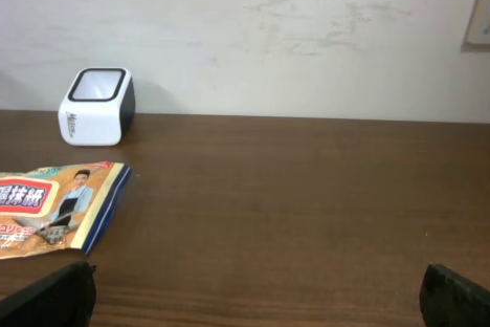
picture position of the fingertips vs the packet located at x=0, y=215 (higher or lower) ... Lower.
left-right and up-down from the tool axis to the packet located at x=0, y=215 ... 250 millimeters to the left, 118 millimeters down.
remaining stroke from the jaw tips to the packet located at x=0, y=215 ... 199 millimeters.
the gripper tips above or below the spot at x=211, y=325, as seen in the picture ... Above.
